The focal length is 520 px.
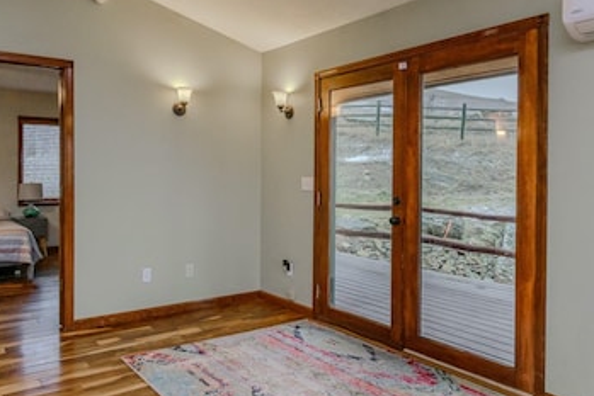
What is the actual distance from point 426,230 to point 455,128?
0.71m

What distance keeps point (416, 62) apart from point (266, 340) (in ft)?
7.41

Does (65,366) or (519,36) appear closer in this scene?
(519,36)

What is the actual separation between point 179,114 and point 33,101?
4.36m

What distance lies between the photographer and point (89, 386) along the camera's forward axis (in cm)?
306

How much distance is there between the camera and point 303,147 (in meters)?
4.50

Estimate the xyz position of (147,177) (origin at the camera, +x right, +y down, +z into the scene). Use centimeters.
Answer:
(-126, -18, 437)

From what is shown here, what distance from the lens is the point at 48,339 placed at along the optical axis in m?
3.88

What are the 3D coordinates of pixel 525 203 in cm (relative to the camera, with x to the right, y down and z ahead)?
(127, 3, 286)

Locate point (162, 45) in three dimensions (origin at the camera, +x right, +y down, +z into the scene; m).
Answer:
(-1.14, -1.31, 4.39)

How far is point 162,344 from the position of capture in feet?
12.4

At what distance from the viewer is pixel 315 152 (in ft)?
14.3

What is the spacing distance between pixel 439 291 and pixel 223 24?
2.87 m

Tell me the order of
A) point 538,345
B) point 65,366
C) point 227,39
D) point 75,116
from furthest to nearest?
1. point 227,39
2. point 75,116
3. point 65,366
4. point 538,345

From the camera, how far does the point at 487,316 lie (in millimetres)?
3176

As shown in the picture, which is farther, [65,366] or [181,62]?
[181,62]

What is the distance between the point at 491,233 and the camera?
3.09 m

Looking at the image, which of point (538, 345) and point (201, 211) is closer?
point (538, 345)

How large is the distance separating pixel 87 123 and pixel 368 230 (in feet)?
7.65

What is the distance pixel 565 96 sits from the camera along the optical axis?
8.78ft

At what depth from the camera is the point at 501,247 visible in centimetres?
304

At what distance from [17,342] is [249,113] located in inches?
105

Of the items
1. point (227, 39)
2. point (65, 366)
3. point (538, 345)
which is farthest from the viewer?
point (227, 39)
